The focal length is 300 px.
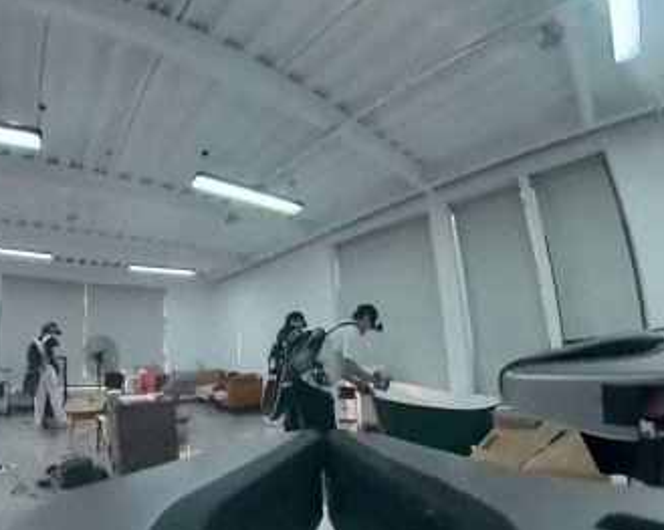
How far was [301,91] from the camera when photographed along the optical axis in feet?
7.135

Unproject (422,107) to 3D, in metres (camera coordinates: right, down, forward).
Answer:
(0.808, -1.408, 2.532)

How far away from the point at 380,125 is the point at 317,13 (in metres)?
1.280

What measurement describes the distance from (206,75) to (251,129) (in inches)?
27.83

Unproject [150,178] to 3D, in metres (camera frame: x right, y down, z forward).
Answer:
(-2.012, -0.995, 3.054)

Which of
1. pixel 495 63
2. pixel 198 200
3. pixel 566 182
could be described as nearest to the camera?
pixel 495 63

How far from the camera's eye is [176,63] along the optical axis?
178.1 centimetres

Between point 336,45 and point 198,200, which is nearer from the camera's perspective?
point 336,45

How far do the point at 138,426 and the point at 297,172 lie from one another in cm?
292.1

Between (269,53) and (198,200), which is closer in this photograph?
(269,53)

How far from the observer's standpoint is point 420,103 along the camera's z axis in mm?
2482

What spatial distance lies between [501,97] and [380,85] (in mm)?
1122

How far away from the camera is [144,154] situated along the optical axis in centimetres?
265.1

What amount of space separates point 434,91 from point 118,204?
3863mm

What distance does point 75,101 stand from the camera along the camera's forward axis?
1816 mm

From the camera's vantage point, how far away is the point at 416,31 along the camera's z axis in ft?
5.794

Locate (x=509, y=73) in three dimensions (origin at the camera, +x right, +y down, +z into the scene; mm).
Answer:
(1444, -1578, 2103)

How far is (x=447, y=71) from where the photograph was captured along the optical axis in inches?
83.69

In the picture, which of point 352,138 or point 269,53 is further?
point 352,138

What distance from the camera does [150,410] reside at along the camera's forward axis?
6.788 feet

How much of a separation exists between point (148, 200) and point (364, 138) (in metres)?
2.500

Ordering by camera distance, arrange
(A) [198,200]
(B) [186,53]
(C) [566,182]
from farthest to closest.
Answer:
(A) [198,200]
(C) [566,182]
(B) [186,53]

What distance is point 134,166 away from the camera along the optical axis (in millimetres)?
2789
